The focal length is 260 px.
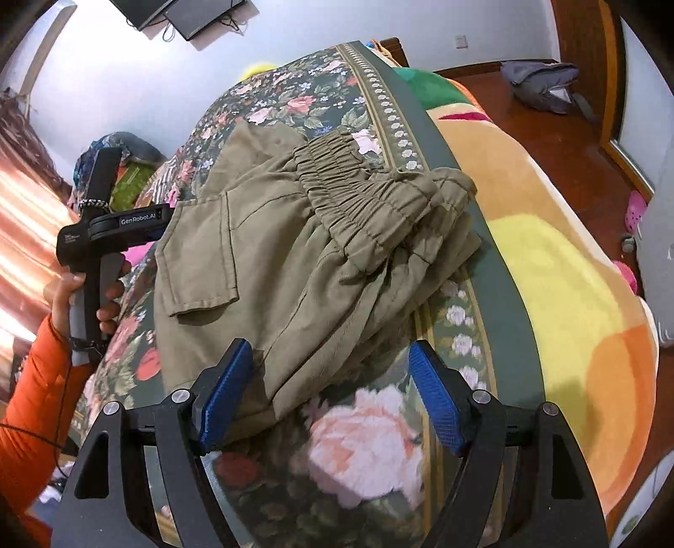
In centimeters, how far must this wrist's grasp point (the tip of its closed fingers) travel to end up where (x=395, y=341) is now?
3.3

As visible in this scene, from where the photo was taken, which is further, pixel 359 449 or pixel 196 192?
pixel 196 192

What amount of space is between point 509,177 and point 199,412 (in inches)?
9.79

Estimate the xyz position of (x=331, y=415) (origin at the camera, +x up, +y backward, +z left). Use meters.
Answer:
(-0.062, -0.109, -0.001)

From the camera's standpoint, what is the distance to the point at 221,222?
0.483ft

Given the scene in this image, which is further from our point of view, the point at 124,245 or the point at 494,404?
the point at 124,245

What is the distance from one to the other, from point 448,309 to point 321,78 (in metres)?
0.423

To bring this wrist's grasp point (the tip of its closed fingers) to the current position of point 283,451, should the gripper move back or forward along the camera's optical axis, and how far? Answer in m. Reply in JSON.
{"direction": "back", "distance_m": 0.033}

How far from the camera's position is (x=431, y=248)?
114 millimetres

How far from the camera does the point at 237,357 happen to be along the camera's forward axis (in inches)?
3.60

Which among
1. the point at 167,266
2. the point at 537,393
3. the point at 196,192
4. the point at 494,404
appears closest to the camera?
the point at 494,404

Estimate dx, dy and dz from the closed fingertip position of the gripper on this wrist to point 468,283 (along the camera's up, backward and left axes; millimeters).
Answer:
(34, -5, -78)

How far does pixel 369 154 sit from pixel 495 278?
181mm

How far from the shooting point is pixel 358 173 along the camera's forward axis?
13.5 cm

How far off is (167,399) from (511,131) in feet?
4.378

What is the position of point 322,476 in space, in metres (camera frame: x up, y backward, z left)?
(-0.083, -0.087, 0.003)

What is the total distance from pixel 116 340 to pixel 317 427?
0.193 m

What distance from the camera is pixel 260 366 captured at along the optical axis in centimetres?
10.8

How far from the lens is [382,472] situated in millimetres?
87

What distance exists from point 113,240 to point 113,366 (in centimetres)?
11.1

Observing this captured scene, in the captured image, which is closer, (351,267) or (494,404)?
(494,404)

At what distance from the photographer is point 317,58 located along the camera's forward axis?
432 millimetres

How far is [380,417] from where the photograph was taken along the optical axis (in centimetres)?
10.6

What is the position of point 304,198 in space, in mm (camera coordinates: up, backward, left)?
(44, -137, 13)

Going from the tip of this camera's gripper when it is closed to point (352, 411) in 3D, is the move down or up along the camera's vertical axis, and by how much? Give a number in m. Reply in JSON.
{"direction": "down", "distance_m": 0.024}

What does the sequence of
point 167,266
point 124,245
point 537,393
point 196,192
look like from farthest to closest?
point 196,192, point 124,245, point 167,266, point 537,393

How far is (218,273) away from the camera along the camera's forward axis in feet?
0.427
